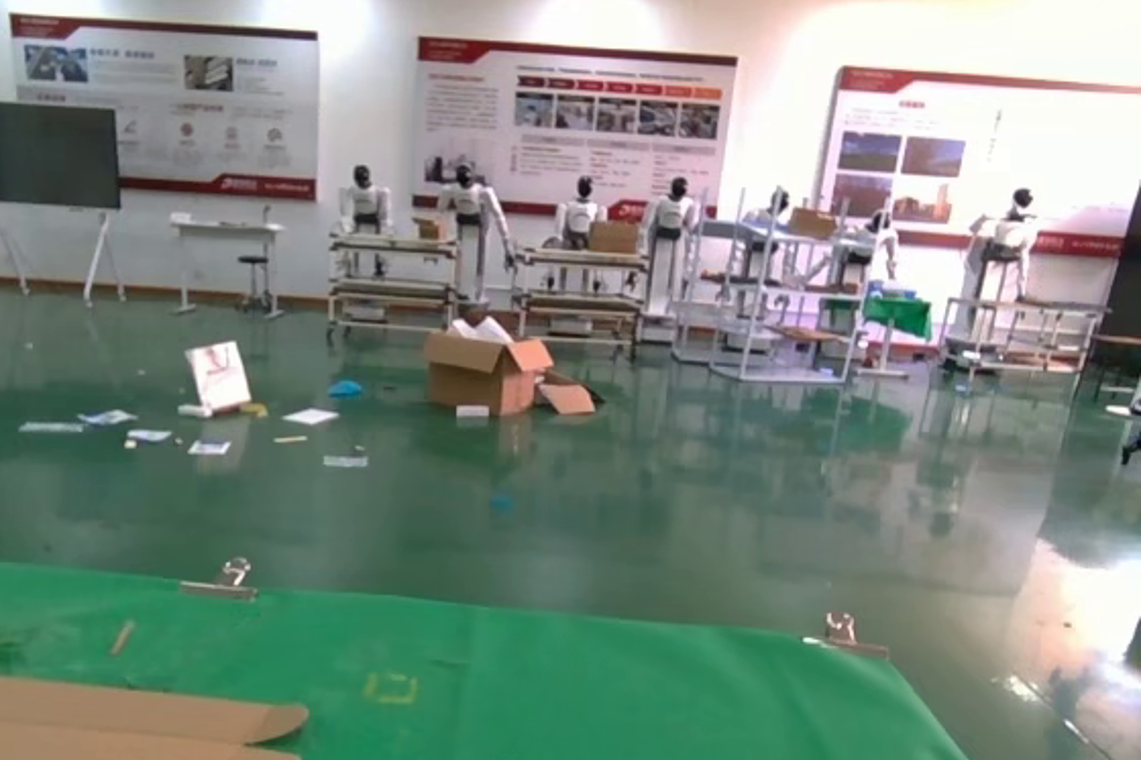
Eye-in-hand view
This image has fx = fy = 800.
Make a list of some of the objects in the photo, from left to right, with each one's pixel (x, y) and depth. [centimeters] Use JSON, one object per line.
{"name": "white desk", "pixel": [188, 227], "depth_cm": 714.0}
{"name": "wall poster board", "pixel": [214, 111], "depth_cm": 685.2}
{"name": "black stool", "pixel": [259, 298], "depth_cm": 728.3}
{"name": "white humanoid robot", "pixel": [365, 208], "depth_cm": 702.3}
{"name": "brown cardboard box", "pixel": [463, 371], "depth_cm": 452.1}
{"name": "white humanoid robot", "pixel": [471, 202], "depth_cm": 697.7}
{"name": "wall poster board", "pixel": [530, 121], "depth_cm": 684.1}
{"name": "white humanoid robot", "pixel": [575, 219], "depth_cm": 685.7}
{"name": "brown cardboard box", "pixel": [606, 237], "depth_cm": 682.5}
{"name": "white humanoid robot", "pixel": [667, 221], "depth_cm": 683.6}
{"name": "brown cardboard box", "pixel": [809, 223], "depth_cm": 628.3}
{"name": "green cloth", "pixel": [911, 316], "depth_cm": 603.6}
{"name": "wall poster board", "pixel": [950, 151], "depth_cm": 603.1}

